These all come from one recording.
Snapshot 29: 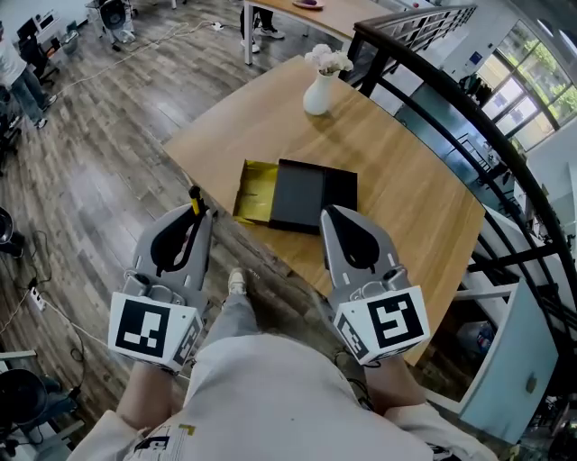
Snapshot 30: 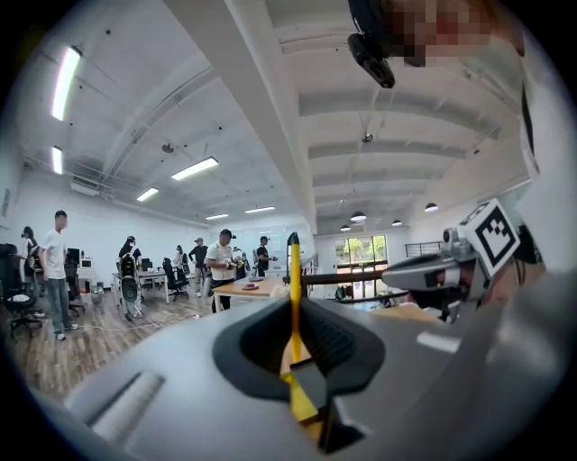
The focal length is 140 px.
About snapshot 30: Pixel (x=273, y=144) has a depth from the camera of one hundred nine centimetres.
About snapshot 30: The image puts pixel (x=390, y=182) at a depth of four hundred fifty-nine centimetres.
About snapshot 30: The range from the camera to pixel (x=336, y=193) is five hundred thirty centimetres.
